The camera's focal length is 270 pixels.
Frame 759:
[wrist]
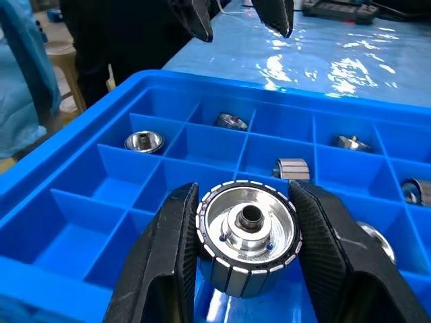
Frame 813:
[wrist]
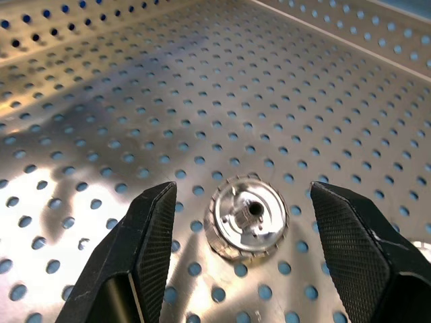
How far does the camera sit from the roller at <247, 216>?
It's roughly 11.0 cm from the lens.
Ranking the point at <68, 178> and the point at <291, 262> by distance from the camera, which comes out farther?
The point at <68, 178> is further.
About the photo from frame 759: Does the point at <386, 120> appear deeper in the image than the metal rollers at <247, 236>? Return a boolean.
true
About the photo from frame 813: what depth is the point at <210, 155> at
The camera is 16.4 cm from the point at <210, 155>.
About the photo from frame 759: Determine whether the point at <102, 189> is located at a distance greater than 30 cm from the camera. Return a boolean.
false
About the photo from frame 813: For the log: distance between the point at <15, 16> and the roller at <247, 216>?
22.5 cm
